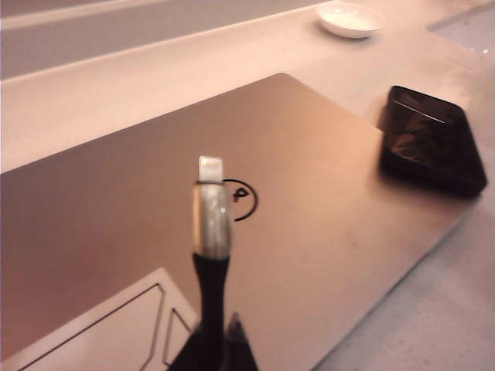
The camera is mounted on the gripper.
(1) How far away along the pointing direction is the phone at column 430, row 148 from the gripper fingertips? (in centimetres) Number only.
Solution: 20.7
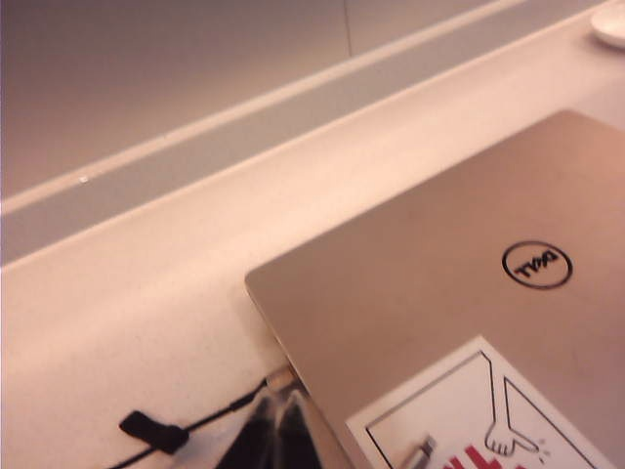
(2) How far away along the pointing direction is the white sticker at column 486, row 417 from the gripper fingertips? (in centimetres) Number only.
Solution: 8.6
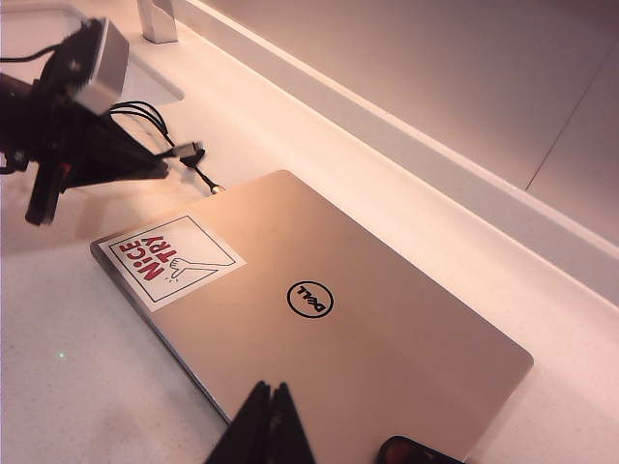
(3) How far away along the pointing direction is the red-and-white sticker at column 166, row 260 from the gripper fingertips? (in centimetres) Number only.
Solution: 24.6
